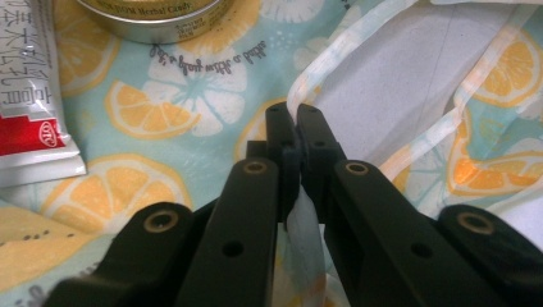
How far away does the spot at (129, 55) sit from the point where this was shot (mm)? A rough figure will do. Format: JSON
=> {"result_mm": 111}
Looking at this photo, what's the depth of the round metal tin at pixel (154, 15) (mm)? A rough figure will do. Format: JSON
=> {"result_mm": 97}
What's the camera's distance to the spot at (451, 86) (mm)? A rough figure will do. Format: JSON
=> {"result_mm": 128}
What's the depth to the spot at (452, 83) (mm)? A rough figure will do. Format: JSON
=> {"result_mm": 128}
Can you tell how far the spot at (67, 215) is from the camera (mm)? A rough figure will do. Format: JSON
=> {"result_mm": 95}
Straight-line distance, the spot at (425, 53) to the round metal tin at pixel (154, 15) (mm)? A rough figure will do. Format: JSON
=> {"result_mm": 114}
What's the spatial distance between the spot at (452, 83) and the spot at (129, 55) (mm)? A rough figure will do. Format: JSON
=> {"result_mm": 142}
